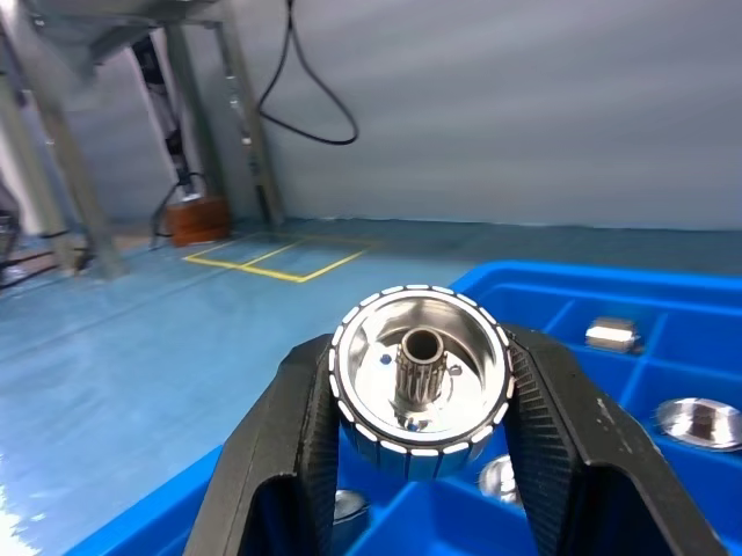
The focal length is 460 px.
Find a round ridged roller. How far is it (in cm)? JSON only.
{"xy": [421, 379], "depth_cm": 7.8}
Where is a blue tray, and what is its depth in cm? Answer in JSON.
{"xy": [686, 315], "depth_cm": 22.1}
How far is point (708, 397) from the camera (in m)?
0.20
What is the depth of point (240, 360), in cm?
41.3
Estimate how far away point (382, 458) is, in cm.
7.7
